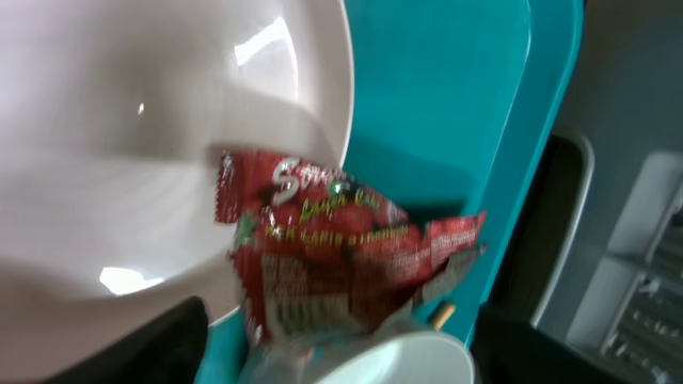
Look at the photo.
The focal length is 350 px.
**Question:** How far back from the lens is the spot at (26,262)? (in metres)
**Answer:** I'd estimate 0.119 m.

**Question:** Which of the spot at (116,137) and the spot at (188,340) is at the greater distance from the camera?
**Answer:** I think the spot at (116,137).

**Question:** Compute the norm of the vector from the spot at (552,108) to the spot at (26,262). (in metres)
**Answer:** roughly 0.228 m

